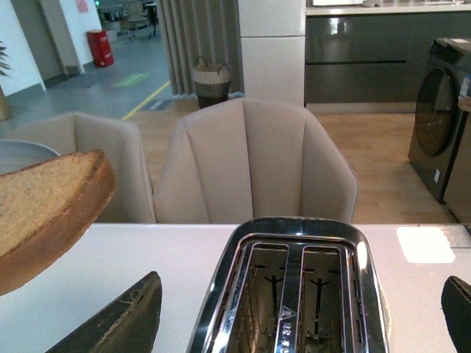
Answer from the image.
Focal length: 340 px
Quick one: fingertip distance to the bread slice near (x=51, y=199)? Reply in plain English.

The straight-line distance between the gripper tips and the bread slice near (x=51, y=199) is 0.138 meters.

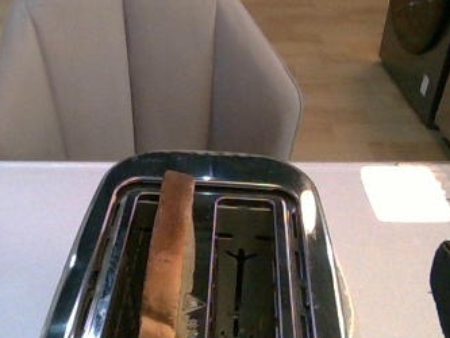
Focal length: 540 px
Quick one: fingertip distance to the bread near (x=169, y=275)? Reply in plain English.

The straight-line distance between the gripper tips and the bread near (x=169, y=275) is 0.160 meters.

